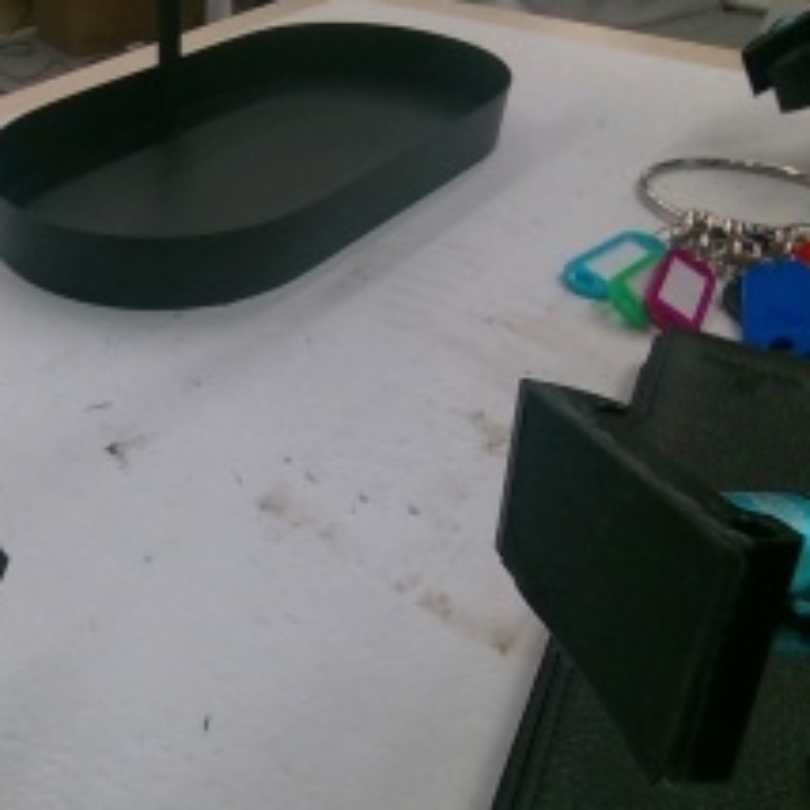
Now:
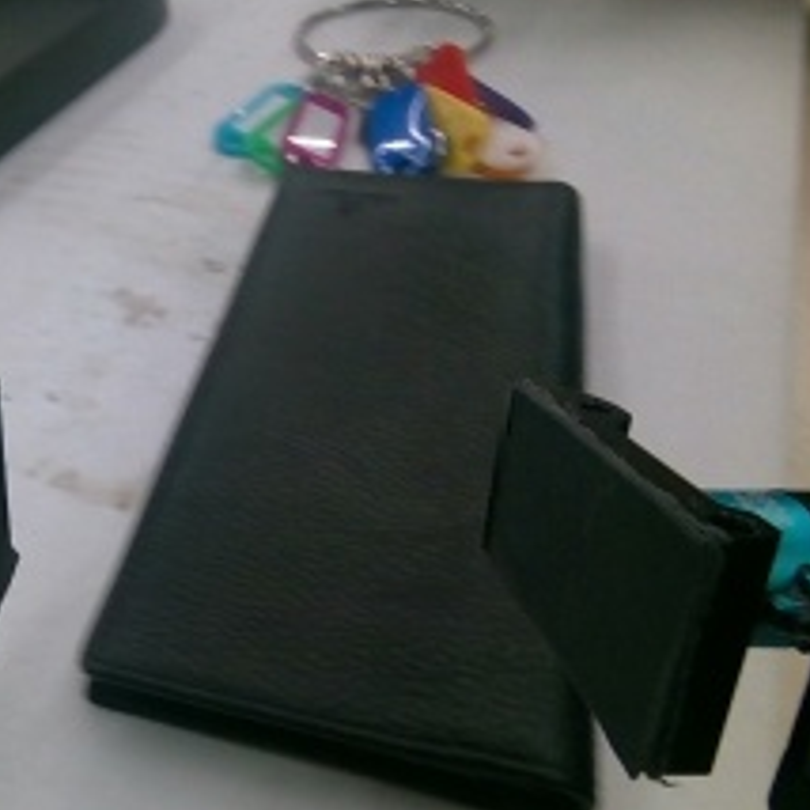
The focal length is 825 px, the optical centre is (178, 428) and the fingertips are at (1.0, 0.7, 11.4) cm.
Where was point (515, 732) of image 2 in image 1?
out of view
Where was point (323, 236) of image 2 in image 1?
[722, 408]
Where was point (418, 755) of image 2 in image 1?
out of view
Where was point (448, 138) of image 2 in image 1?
out of view
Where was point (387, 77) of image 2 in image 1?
[760, 247]
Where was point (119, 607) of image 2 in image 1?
[544, 771]
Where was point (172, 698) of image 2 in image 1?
out of view
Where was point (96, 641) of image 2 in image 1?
[523, 804]
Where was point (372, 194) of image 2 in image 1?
[771, 374]
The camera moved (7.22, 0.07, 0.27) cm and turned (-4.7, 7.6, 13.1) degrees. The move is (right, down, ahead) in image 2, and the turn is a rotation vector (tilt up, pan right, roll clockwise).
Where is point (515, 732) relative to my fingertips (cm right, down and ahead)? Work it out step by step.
Match in image 1: out of view, so can't triangulate
Depth by eye ~ 14.1 cm
Right of the camera = (x - centre x) * depth / focal length = (515 - 178) * 14.1 / 825 = 5.8 cm
Down from the camera = (y - centre y) * depth / focal length = (732 - 428) * 14.1 / 825 = 5.2 cm
Offset = (right, down, depth) - fingertips = (5.8, 5.2, 14.1) - (1.0, 0.7, 11.4) = (4.8, 4.5, 2.7) cm
Is that point where the fingertips would close? no
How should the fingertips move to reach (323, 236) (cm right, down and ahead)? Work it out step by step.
Match in image 1: (722, 408)
Lens distortion: small
Without the rotation = (722, 408) rotated by (4.7, -7.6, -13.1) degrees = (558, 241)
Shift in x = 558 - 323 = 235 px
Pixels from centre = 558 - 178 = 380 px
Depth = (focal length * move right - pixels from centre * move ahead) / shift = (825 * 7.22 - 380 * 0.27) / 235 = (5956.5 - 102.6) / 235 = 5853.9 / 235 = 24.9 cm
Right of the camera = (x - centre x) * depth / focal length = (323 - 178) * 24.9 / 825 = 4.4 cm
Down from the camera = (y - centre y) * depth / focal length = (236 - 428) * 24.9 / 825 = -5.8 cm
Offset = (right, down, depth) - fingertips = (4.4, -5.8, 24.9) - (1.0, 0.7, 11.4) = (3.4, -6.5, 13.5) cm
Is that point where the fingertips would close? no
